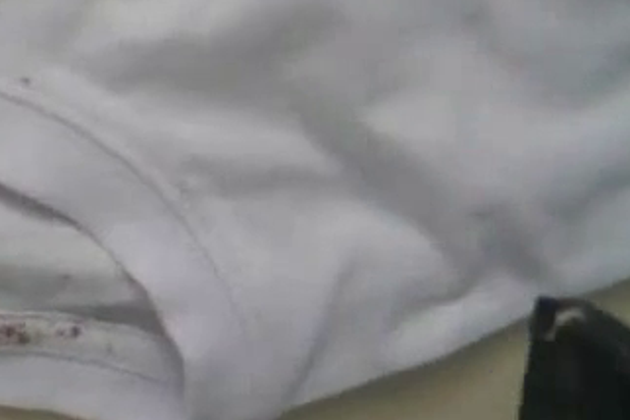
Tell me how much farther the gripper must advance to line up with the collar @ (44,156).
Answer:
9.2 cm
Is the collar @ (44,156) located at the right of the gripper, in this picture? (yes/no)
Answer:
No
